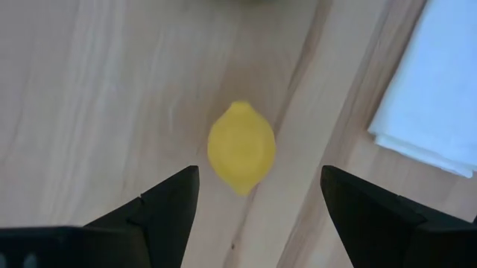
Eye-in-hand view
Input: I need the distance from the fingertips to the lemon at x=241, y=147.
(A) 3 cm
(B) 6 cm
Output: (A) 3 cm
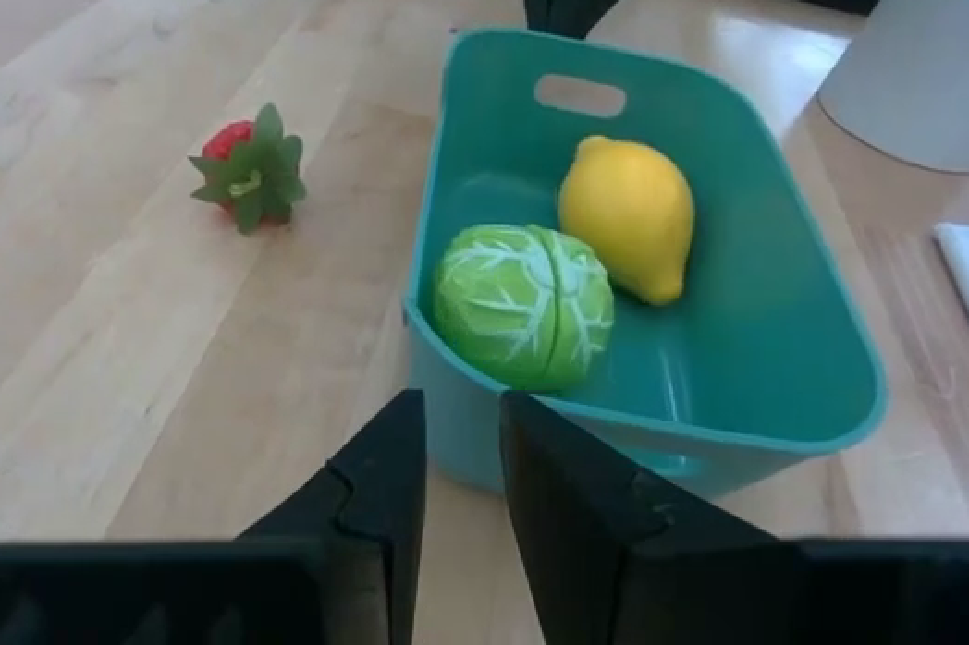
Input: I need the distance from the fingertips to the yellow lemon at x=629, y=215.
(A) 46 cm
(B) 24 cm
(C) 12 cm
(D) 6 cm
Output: (C) 12 cm
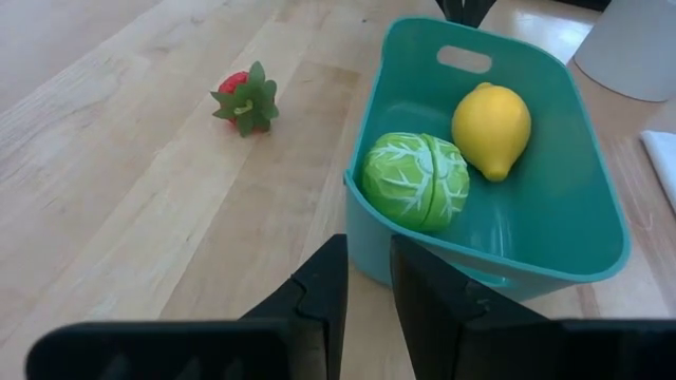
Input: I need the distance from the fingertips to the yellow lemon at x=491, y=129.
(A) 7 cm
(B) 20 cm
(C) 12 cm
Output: (C) 12 cm
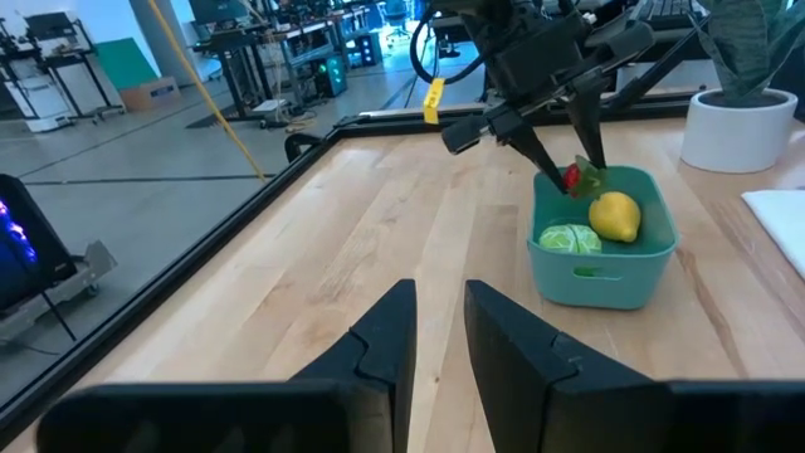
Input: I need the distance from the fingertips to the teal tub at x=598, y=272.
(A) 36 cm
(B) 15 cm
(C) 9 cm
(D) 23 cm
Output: (D) 23 cm
